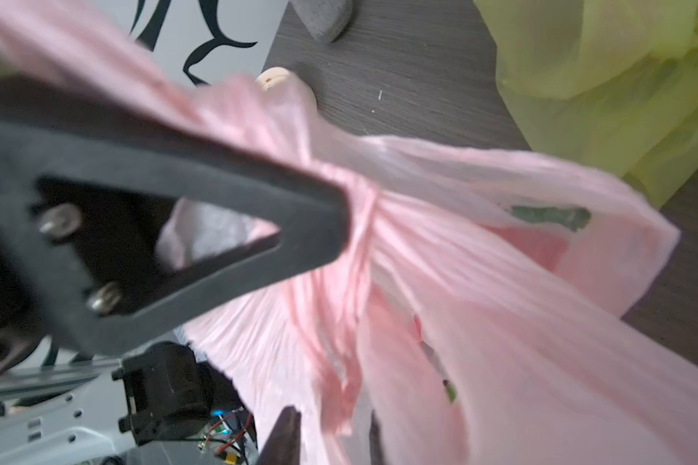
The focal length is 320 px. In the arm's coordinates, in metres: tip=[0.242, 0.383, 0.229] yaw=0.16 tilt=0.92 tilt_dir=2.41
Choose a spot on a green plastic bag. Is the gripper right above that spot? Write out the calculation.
Green plastic bag: at (656, 46)
Going straight down, the gripper lands at: (516, 354)
Error right in the picture ~ 0.090 m
Error up in the picture ~ 0.130 m
Picture right, in the arm's axes = (cos(yaw), sin(yaw)) = (cos(0.16), sin(0.16)) = (0.987, 0.159)
Picture up, in the arm's axes = (-sin(yaw), cos(yaw)) = (-0.159, 0.987)
Move = error right * picture right + error up * picture up = 0.090 * (0.987, 0.159) + 0.130 * (-0.159, 0.987) = (0.068, 0.143) m
New position = tip + move = (0.242, 0.383) + (0.068, 0.143) = (0.310, 0.526) m
Distance to move = sqrt(0.068**2 + 0.143**2) = 0.158 m
Lined up (within 0.02 m)? 0.158 >= 0.02, so no
